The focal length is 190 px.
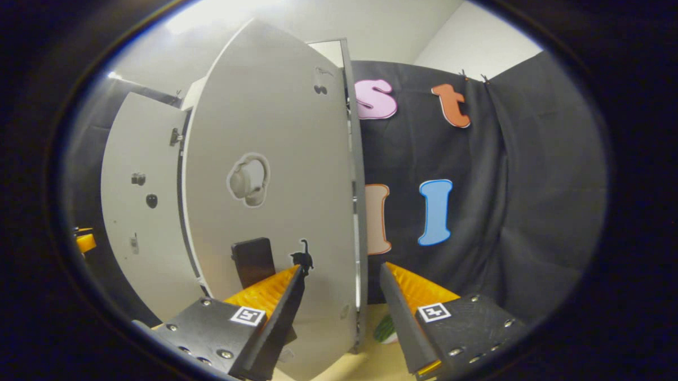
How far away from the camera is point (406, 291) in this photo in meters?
0.090

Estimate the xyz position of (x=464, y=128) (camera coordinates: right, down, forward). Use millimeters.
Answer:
(581, -330, 640)

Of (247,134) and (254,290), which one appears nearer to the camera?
(254,290)

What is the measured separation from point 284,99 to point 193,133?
11.2 cm

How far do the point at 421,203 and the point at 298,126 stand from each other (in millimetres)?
623

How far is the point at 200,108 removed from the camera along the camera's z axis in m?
0.082

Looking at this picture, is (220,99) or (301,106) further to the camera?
(301,106)

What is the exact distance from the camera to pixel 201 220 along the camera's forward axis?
0.086m

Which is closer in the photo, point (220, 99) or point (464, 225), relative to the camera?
point (220, 99)

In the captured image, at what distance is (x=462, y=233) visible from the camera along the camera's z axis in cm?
64.8

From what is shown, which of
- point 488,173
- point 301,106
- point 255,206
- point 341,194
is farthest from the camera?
point 488,173

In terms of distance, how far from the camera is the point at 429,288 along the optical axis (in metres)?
0.089

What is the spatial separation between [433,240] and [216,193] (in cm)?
77.8

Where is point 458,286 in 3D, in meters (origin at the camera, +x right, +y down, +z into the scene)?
(0.618, 0.560, 0.654)

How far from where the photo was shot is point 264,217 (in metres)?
0.136

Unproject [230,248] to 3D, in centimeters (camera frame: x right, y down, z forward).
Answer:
(-7.4, 4.5, 10.2)

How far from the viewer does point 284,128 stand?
16.4 centimetres

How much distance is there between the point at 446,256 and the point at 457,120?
2.340 feet

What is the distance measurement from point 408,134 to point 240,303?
0.751 m

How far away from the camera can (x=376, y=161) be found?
66.5 cm

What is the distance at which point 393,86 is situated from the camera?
661mm

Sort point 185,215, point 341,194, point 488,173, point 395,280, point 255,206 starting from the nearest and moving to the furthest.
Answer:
point 185,215, point 395,280, point 255,206, point 341,194, point 488,173

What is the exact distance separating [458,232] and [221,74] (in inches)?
35.17
